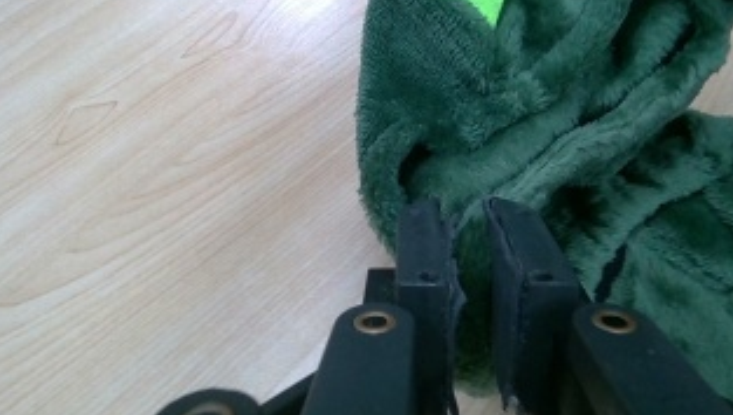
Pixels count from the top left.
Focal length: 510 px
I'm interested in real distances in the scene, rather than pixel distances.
**Question:** How much distance lies between the spot at (x=38, y=57) and the spot at (x=706, y=59), point to point?
**Answer:** Approximately 29.3 cm.

**Question:** Need depth of the spot at (x=563, y=348) from the camera.
**Answer:** Approximately 7.3 cm.

**Question:** Is the distance from the camera to the spot at (x=706, y=59) greater than the distance to the spot at (x=509, y=80)? Answer yes or no.
**Answer:** Yes.

**Question:** Camera-to-spot at (x=38, y=57) range?
**Answer:** Approximately 26.9 cm.

**Question:** Report the depth value at the spot at (x=378, y=94).
**Answer:** Approximately 11.9 cm.

**Question:** Please tell me the depth of the spot at (x=427, y=141) as seen from the camera.
**Answer:** Approximately 11.2 cm.

**Question:** What distance is there between the spot at (x=509, y=80) and the spot at (x=563, y=348)?
**Answer:** Approximately 6.1 cm.

**Question:** Kindly provide the distance between the spot at (x=378, y=94) and the spot at (x=427, y=141).
**Answer:** Approximately 1.7 cm.

